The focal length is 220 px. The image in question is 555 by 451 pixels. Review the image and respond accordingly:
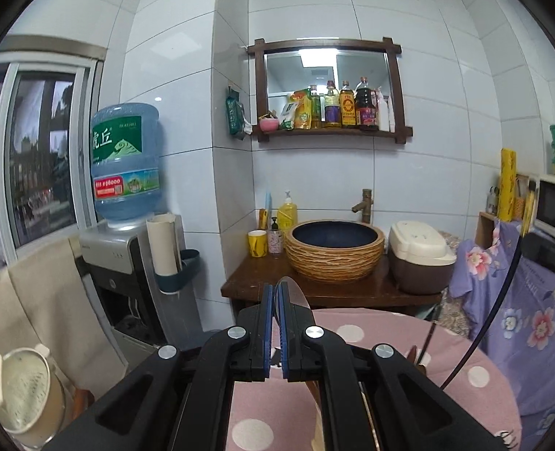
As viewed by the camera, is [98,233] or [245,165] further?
[245,165]

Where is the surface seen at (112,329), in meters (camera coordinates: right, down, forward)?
(-0.687, 0.429, 0.666)

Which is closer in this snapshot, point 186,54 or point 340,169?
point 186,54

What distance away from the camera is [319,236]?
969 mm

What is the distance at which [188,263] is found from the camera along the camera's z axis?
674mm

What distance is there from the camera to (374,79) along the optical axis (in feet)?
2.750

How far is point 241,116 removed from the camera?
769 millimetres

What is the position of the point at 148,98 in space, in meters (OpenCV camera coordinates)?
(-0.509, -0.511, 0.675)

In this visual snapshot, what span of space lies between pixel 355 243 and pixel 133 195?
0.866 m

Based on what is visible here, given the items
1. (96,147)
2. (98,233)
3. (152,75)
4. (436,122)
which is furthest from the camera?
(436,122)

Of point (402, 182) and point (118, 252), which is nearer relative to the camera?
point (118, 252)

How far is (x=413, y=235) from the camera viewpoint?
0.618 metres

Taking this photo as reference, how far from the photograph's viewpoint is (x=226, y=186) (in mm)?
810

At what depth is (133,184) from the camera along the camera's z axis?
571mm

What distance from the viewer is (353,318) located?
0.551 m

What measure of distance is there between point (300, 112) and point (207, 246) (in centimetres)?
68.1

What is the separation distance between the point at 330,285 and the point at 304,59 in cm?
104.6

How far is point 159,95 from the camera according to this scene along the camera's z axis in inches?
26.13

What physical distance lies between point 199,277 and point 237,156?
20.58 inches

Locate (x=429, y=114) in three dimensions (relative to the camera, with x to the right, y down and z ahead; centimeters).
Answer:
(75.4, -55.6, 81.5)

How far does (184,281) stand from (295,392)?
18.51 inches

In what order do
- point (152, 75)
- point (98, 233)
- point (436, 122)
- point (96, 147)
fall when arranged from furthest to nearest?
point (436, 122) > point (152, 75) > point (98, 233) > point (96, 147)

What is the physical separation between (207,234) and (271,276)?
0.284 meters
